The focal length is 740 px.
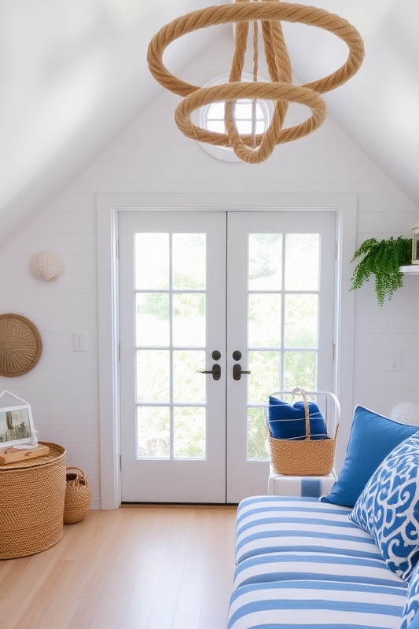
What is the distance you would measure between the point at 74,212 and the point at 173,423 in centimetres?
138

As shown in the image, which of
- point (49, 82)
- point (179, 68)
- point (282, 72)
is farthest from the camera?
point (179, 68)

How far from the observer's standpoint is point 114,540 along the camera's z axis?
3.91 meters

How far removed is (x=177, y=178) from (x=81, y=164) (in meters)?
0.55

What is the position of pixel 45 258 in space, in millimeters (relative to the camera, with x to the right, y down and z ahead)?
(-941, -317, 4300)

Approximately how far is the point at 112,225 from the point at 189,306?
65cm

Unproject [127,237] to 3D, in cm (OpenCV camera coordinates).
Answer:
(-49, -45, 445)

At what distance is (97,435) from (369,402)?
1628 millimetres

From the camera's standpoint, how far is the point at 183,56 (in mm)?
4014

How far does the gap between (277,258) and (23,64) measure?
7.18ft

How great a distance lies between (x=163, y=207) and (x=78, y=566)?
2.05m

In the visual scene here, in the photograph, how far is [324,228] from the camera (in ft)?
14.4

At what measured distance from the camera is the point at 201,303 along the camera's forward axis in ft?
14.6

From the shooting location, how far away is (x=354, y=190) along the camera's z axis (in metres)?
4.25

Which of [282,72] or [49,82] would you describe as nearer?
[282,72]

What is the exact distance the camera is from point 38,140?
323 centimetres

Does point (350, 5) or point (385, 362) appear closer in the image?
point (350, 5)

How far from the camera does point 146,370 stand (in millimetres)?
4481

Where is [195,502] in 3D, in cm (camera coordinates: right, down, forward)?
(-9, 117, 452)

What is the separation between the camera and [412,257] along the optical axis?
3878mm

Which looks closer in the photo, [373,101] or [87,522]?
[373,101]

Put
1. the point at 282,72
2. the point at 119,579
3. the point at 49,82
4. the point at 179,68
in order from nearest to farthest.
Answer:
the point at 282,72 < the point at 49,82 < the point at 119,579 < the point at 179,68

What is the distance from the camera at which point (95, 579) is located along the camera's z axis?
3.41 metres
